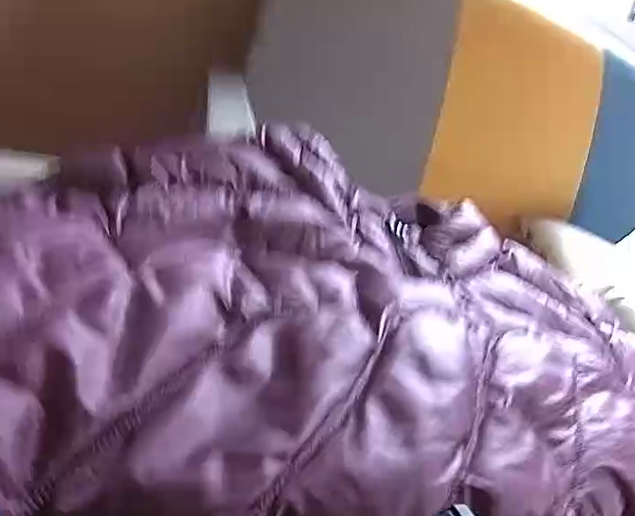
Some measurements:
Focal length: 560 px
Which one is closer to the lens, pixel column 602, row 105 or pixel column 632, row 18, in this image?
pixel column 602, row 105
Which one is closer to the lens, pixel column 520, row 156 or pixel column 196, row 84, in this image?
pixel column 520, row 156
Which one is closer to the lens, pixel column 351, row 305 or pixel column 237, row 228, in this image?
pixel column 351, row 305
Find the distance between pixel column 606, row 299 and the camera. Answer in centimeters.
74.4
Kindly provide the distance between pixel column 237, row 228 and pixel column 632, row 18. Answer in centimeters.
158.9
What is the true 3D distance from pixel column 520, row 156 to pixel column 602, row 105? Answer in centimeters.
26.5
